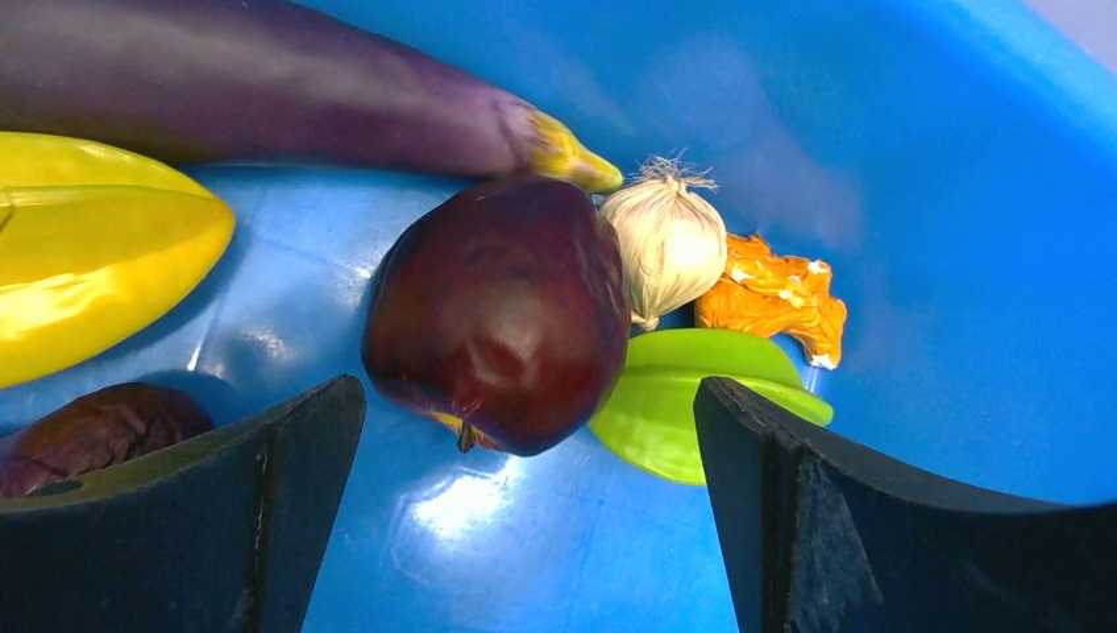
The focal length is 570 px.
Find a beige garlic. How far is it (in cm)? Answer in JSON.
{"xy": [671, 244], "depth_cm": 18.8}
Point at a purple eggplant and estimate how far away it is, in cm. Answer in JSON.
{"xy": [264, 79], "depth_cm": 14.5}
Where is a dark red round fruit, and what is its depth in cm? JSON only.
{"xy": [502, 310], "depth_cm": 13.8}
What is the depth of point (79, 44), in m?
0.126
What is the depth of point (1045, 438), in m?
0.185
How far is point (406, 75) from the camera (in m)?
0.163
